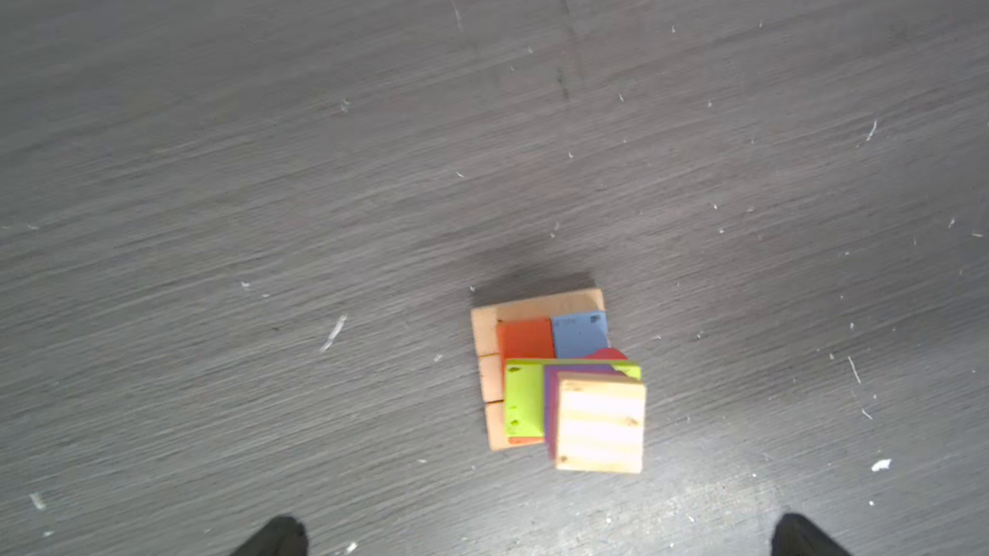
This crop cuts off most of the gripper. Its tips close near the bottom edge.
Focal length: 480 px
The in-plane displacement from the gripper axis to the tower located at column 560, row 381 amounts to 13 mm right and 21 mm down.
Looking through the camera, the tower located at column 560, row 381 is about 170 mm away.
